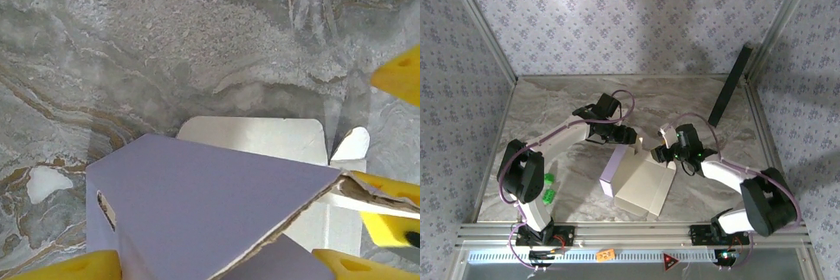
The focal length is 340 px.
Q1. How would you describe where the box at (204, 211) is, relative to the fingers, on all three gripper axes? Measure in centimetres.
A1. left by 0.2, up by 1.8 and forward by 0.2

